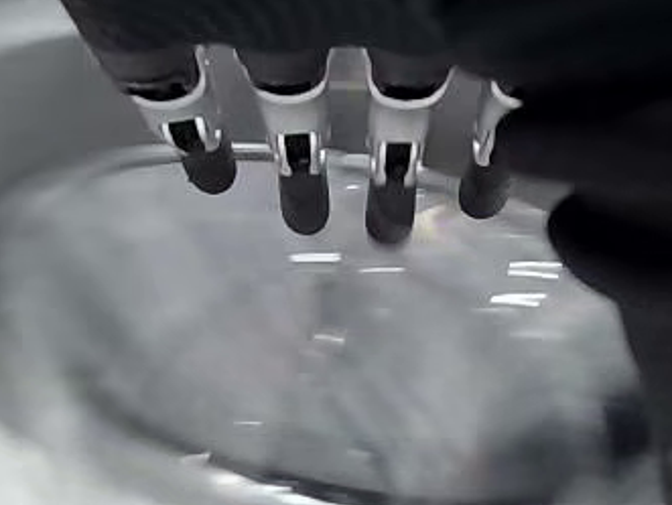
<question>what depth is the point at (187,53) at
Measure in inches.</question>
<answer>4</answer>
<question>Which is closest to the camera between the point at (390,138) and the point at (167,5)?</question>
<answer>point at (167,5)</answer>
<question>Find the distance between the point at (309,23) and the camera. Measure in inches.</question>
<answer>3</answer>
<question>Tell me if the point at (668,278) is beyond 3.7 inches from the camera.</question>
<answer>No</answer>
